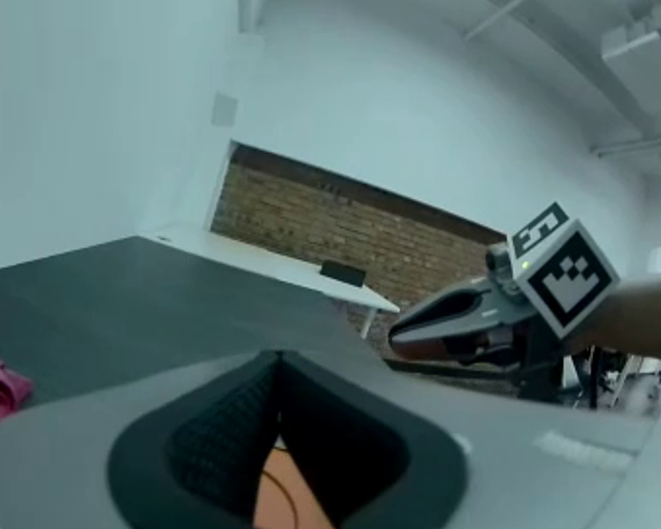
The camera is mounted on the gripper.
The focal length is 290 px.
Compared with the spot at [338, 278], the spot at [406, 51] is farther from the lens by 0.25 m.
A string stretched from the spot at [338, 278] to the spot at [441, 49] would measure 1.90 m.
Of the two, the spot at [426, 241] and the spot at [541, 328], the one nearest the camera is the spot at [541, 328].
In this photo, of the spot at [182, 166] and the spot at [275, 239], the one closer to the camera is the spot at [182, 166].
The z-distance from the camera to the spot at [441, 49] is 1.88 m.
